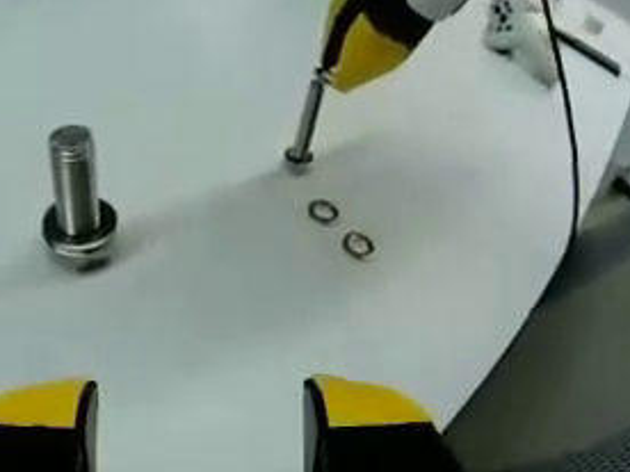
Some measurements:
Check which of the surface at (482, 74) and the stud at (76, 199) is farther from the camera. Return JSON.
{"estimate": "surface at (482, 74)"}
What is the distance between the camera and the surface at (377, 44), in m? Return JSON.
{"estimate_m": 0.214}
What's the depth of the surface at (215, 338) in this frame, in m? Return JSON.
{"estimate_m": 0.208}
For this photo, is the surface at (3, 188) or the surface at (526, 51) closer to the camera? Return JSON.
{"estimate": "surface at (3, 188)"}
How far from the camera would you say the surface at (268, 388) is, in m? Return JSON.
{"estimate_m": 0.199}
Tell me how far into the scene the surface at (343, 356) sits, measured from the camera. Use m. Return JSON.
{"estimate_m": 0.220}
